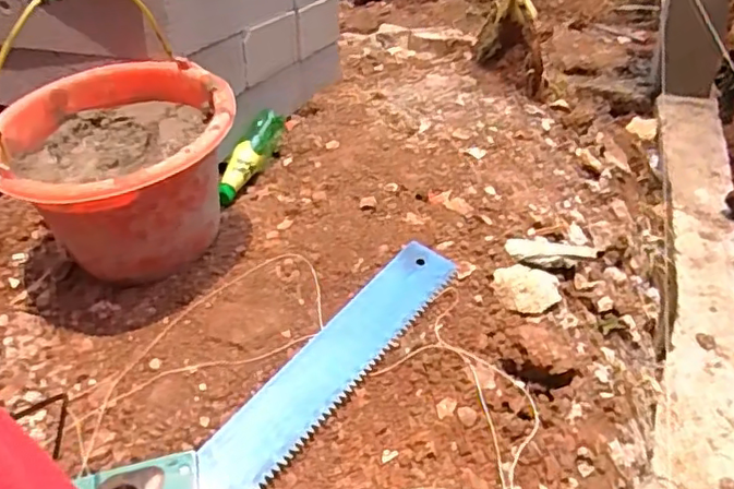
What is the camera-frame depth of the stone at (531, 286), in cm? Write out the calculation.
Edges: (491, 286), (558, 286)
Actual span across the line of sight ≈ 8.1 cm
Span in the image = 558 − 491 = 67 px
Focal length ≈ 640 px
Depth = focal length × actual span ÷ span in the image = 640 × 8.1 ÷ 67 = 77.4 cm
